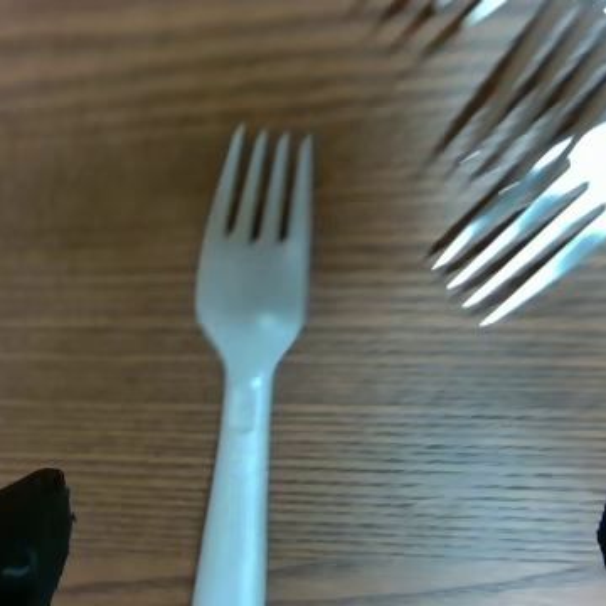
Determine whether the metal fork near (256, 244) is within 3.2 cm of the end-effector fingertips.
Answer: nope
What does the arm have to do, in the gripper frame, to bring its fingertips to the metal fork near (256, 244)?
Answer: 1.8 cm to the left, 2.9 cm up and 4.9 cm forward
